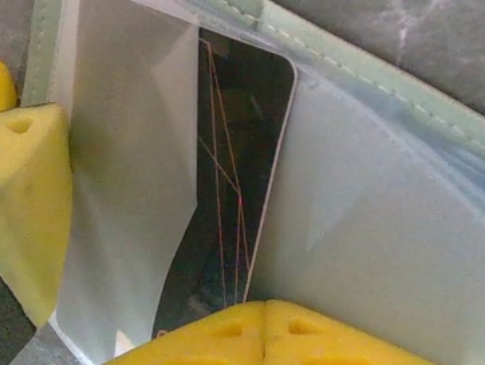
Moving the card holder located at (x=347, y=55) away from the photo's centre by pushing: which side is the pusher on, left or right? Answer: Left
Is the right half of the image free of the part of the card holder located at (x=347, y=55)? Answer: No
